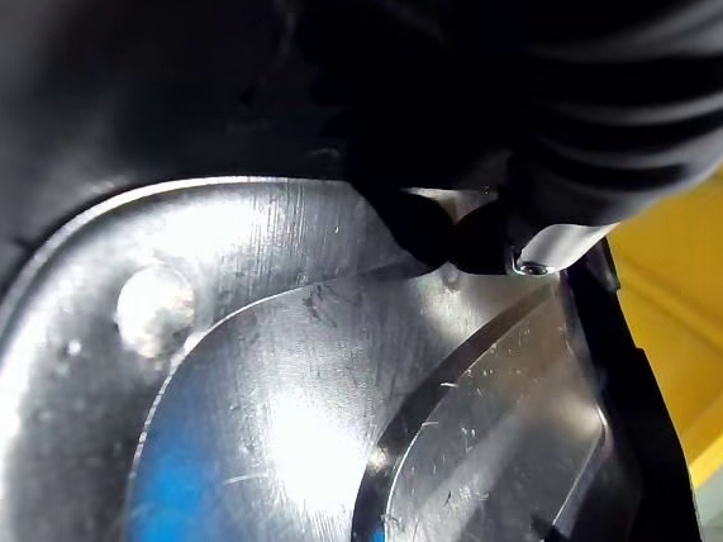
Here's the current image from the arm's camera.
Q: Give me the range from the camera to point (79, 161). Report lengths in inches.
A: I'd estimate 4.4 inches.
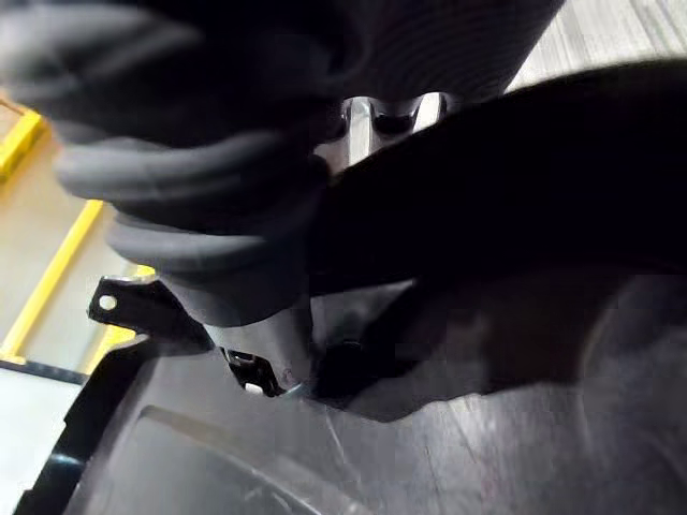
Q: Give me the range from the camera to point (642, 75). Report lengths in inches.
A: I'd estimate 3.1 inches.
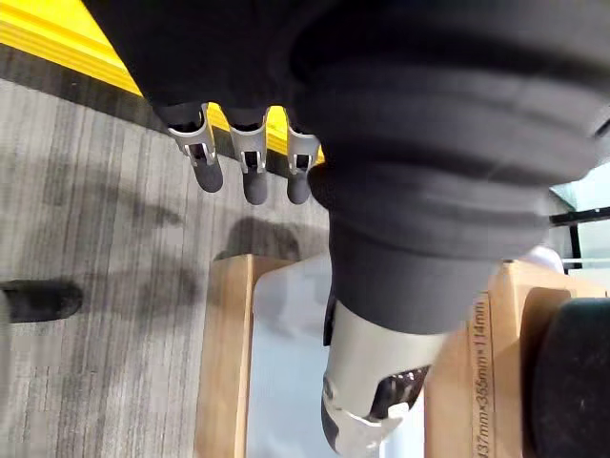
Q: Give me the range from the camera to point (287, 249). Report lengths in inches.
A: I'd estimate 28.3 inches.
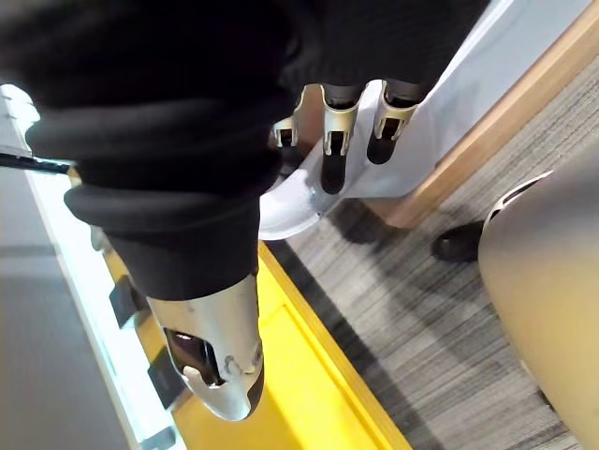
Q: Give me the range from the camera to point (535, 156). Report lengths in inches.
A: I'd estimate 19.3 inches.
